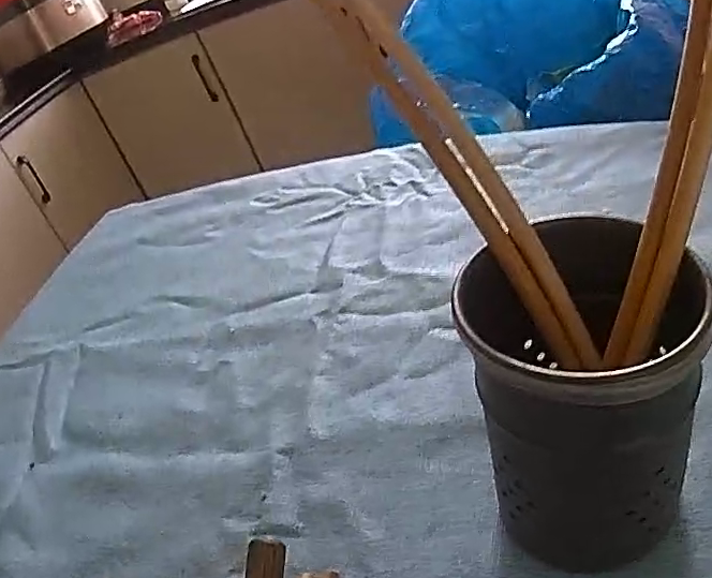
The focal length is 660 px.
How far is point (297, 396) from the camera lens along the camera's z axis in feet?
1.104

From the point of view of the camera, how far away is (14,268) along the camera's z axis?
4.155 feet

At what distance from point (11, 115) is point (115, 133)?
0.359 m

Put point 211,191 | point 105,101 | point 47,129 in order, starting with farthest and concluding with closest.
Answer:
point 105,101 > point 47,129 > point 211,191

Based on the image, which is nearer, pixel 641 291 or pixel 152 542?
pixel 641 291

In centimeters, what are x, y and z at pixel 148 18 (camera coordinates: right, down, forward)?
(-54.6, -79.6, 170.7)

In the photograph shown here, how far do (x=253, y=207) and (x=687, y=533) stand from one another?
415mm

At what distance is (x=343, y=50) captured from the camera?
55.88 inches

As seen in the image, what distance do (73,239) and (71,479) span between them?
4.135ft

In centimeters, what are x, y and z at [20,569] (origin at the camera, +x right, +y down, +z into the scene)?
(-17.1, 14.0, 28.3)

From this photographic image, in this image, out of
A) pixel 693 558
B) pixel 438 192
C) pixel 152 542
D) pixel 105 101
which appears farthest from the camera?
pixel 105 101

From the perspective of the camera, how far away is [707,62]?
6.85 inches

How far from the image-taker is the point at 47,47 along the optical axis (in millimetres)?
1454

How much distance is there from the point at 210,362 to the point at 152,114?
4.520 feet

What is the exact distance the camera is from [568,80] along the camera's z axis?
0.538 m

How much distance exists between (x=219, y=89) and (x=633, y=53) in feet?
3.886

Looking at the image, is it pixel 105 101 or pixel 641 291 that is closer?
pixel 641 291

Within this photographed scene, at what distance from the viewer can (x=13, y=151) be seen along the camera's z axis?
1.306 meters

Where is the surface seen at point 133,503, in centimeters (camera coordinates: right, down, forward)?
(-11.1, 10.6, 30.3)

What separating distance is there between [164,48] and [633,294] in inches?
59.24

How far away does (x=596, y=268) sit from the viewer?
22.0 centimetres

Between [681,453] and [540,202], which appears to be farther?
[540,202]

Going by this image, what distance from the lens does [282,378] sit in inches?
13.81
